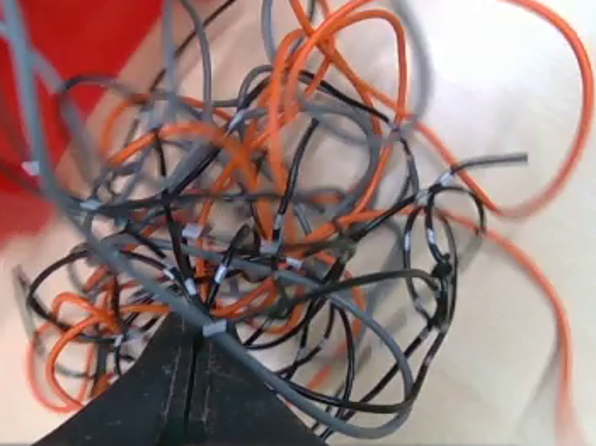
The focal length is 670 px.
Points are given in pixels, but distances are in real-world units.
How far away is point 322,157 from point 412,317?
0.049 metres

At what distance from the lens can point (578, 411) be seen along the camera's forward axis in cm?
17.4

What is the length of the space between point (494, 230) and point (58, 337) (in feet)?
0.423

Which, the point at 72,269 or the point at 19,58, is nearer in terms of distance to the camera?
the point at 19,58

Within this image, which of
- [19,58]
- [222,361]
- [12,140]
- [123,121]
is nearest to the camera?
[222,361]

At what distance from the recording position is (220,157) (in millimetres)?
174

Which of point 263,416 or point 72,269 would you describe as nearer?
point 263,416

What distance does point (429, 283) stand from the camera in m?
0.172

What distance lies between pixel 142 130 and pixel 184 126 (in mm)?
24

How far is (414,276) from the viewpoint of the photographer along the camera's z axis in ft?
0.569

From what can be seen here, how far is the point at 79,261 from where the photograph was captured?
0.639 feet

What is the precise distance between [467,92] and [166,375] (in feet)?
0.381

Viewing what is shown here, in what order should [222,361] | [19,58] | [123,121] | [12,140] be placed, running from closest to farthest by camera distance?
[222,361]
[19,58]
[12,140]
[123,121]

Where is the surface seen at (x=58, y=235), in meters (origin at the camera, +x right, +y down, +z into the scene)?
(-0.073, 0.004, 0.197)

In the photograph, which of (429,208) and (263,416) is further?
(429,208)

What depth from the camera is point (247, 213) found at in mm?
176

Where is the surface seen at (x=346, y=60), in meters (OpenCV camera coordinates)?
(0.013, -0.044, 0.185)

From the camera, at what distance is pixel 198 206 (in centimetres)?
17.4

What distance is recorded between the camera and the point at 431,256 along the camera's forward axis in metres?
0.179

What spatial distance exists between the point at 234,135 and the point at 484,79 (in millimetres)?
66

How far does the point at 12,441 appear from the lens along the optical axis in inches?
7.83

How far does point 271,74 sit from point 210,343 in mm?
80

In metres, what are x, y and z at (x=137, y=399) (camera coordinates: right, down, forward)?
(-0.023, 0.025, 0.092)
